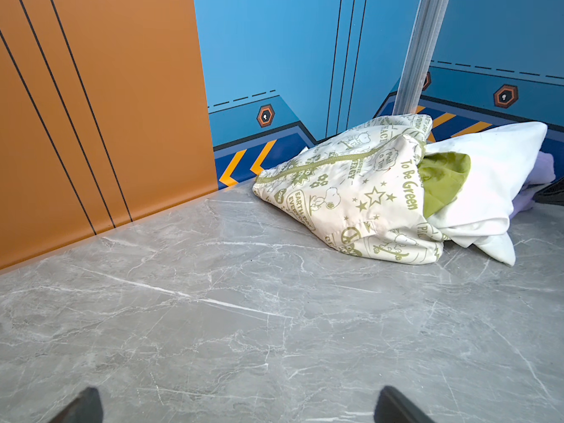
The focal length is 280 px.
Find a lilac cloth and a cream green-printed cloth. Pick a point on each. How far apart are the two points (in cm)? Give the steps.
Lilac cloth: at (541, 175), depth ≈ 52.3 cm
Cream green-printed cloth: at (347, 187), depth ≈ 42.5 cm
Difference across the image ≈ 39.7 cm
Depth difference = 52.3 - 42.5 = 9.8 cm
Distance = sqrt(difference across the image^2 + depth difference^2) = sqrt(39.7^2 + 9.8^2) = 40.9 cm
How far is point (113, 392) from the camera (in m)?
0.317
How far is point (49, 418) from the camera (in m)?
0.302
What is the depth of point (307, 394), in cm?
30.3
